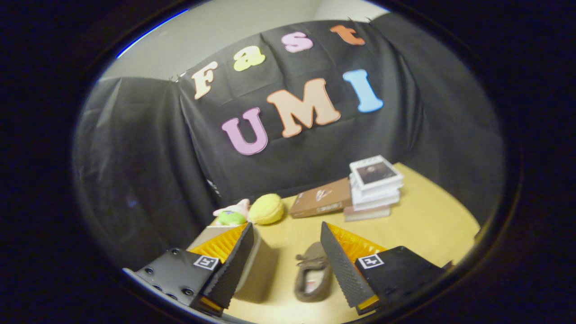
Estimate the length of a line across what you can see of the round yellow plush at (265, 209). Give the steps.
True span ≈ 15.2 cm
Edge pixels: (249, 209), (283, 209)
Span in pixels = 283 − 249 = 34 px
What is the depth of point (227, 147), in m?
1.019
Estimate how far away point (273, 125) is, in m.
0.904
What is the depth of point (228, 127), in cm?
96.5
